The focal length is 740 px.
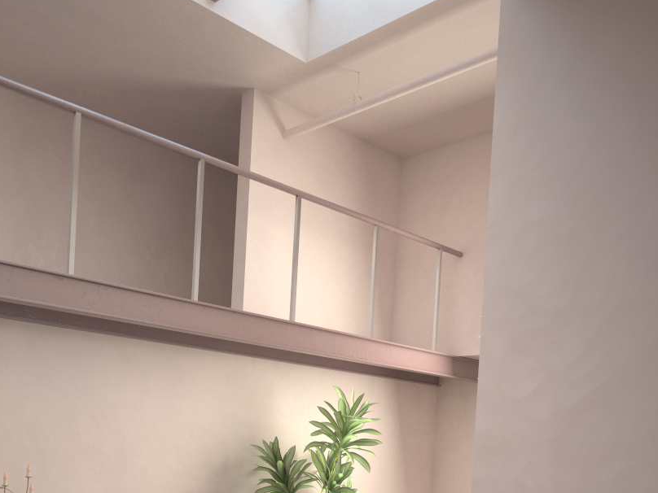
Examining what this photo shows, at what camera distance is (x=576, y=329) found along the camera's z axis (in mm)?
1276

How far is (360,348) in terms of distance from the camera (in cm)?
603

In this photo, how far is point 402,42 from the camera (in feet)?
19.5

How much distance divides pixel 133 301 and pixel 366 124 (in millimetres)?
3353

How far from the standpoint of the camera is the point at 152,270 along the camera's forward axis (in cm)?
771

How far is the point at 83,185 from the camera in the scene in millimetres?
7352

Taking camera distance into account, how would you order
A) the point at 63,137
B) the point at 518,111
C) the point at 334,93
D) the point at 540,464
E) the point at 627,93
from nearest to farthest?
1. the point at 540,464
2. the point at 627,93
3. the point at 518,111
4. the point at 334,93
5. the point at 63,137

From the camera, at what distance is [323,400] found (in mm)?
6100

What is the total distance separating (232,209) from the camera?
8582 millimetres

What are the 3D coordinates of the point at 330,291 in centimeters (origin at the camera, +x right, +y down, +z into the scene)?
(1, 41, 702)

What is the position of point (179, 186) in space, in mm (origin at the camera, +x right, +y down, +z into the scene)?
(-1549, -588, 8130)

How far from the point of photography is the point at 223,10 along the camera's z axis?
5.78m

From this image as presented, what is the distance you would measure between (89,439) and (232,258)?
3.72 m

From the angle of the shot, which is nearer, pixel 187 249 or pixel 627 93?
pixel 627 93

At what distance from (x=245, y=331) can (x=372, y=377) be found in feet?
7.42

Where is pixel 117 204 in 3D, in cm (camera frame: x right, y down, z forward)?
(-205, -39, 757)

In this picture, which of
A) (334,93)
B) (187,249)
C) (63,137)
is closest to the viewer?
(334,93)

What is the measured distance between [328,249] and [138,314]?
2.73 metres

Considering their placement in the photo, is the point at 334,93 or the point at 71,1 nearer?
the point at 71,1

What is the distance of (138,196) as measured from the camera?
7.76 meters

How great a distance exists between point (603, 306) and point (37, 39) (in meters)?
5.82

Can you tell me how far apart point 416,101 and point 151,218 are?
286 cm

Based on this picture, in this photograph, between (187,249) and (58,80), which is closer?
(58,80)
